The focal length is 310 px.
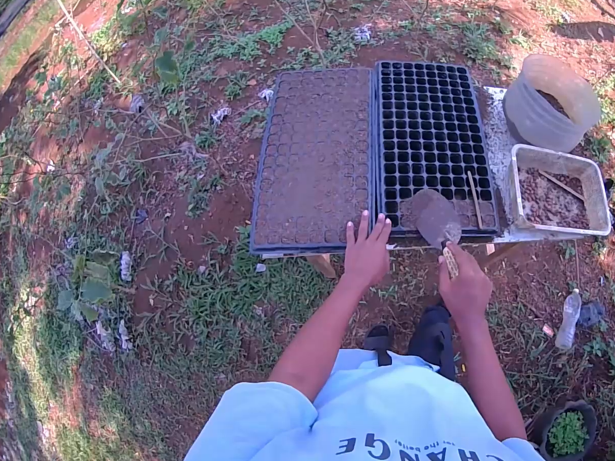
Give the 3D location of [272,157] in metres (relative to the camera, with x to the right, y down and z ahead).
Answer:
(-0.091, -0.175, 0.744)

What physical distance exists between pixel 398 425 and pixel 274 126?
2.325 feet

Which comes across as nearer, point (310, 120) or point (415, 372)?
point (415, 372)

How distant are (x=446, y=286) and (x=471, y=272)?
1.96 inches

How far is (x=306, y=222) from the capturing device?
67.9 centimetres

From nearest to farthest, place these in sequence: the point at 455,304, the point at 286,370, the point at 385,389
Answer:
the point at 385,389
the point at 286,370
the point at 455,304

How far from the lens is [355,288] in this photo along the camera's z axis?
20.16 inches

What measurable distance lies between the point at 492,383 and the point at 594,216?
60.1 centimetres

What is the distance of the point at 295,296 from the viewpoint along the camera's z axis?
1.427 metres

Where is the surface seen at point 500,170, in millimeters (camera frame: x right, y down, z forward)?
(483, -165, 679)

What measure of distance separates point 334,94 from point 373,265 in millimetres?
481

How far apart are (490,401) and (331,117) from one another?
703 millimetres

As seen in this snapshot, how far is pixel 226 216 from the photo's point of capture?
60.31 inches

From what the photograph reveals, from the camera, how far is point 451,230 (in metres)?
0.567

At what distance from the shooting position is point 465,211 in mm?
621

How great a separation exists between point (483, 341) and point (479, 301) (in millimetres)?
65

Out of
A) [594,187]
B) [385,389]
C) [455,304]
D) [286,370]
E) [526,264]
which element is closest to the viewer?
[385,389]

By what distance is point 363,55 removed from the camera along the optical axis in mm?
1745

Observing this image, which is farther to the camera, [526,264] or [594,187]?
[526,264]

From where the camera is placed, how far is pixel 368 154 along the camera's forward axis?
0.702 m

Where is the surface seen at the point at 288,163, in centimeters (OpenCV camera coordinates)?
(-4.9, -15.8, 73.2)

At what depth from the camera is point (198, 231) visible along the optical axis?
154.8 cm
